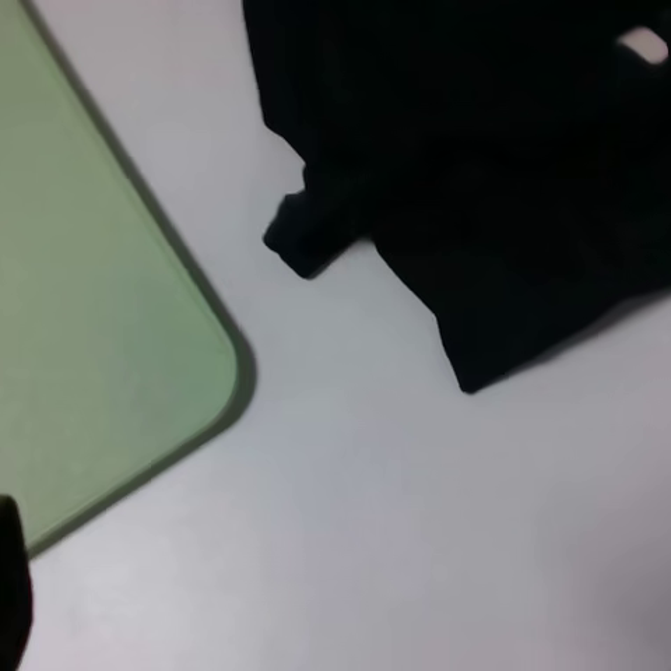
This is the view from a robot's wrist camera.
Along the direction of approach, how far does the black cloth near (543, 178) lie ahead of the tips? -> 30.3 centimetres from the fingertips.
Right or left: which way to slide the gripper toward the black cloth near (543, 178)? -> That's right.
